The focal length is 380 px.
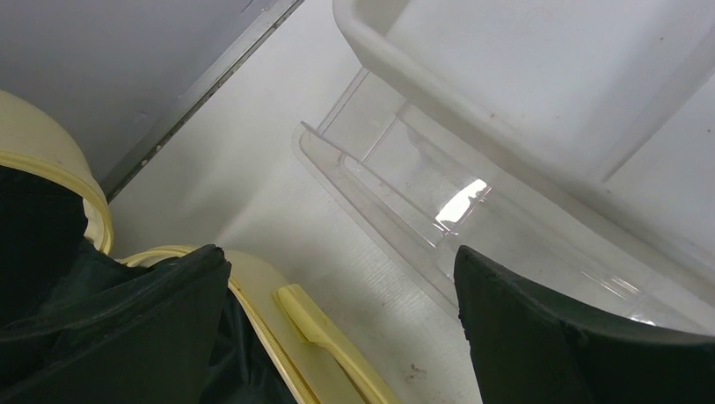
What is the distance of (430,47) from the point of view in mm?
138

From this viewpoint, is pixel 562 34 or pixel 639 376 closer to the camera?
pixel 639 376

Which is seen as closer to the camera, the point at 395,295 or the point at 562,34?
the point at 562,34

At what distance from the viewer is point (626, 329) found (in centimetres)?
7.0

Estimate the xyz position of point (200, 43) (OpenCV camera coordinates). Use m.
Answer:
(-0.165, -0.167, 0.398)

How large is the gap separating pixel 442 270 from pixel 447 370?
0.279 ft

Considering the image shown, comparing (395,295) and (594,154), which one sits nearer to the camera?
(594,154)

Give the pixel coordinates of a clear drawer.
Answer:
[419, 196]

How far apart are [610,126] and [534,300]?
0.213ft

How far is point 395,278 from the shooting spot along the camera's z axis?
1.119 ft

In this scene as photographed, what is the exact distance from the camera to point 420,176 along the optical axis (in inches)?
13.43

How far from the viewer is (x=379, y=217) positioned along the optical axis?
0.350m

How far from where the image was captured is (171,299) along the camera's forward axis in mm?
102

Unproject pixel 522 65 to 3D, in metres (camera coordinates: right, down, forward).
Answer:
(0.055, -0.046, 0.128)

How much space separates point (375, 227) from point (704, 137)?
257 millimetres

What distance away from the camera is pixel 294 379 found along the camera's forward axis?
235 millimetres

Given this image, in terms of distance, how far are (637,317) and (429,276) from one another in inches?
6.17

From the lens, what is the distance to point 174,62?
1.305ft
